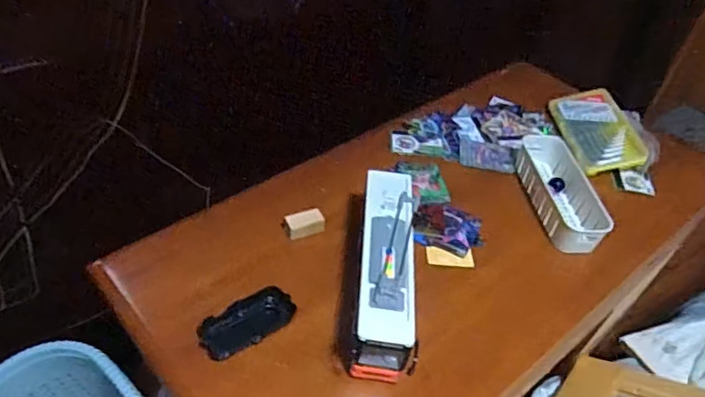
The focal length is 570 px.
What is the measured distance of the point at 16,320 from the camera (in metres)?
0.94

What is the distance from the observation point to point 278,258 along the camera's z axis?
730 mm

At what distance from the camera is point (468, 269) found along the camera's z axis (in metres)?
0.77

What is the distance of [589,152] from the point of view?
0.95m

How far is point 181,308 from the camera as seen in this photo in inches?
25.81

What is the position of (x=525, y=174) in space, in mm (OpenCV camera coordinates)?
(264, -35, 904)

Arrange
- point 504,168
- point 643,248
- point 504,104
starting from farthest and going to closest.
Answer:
1. point 504,104
2. point 504,168
3. point 643,248

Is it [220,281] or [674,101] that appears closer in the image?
[220,281]

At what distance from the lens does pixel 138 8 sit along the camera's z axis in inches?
31.49

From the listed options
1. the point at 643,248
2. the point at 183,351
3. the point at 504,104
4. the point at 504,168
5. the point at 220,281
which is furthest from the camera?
the point at 504,104

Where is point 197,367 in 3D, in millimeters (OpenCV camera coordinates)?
(-171, 186, 603)

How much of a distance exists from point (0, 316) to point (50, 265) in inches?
4.62

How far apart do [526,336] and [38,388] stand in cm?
65.0

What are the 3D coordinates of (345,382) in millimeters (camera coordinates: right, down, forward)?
(-9, 203, 615)

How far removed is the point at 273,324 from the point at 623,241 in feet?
1.64

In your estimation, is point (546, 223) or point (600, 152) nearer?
point (546, 223)

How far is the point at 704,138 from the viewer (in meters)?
2.03

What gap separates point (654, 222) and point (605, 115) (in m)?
0.21

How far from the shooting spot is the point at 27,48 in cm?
73.3

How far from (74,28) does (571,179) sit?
747 millimetres

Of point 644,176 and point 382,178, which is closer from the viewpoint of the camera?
point 382,178

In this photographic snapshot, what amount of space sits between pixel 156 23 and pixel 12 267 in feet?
1.53

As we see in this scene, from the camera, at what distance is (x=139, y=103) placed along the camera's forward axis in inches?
35.23
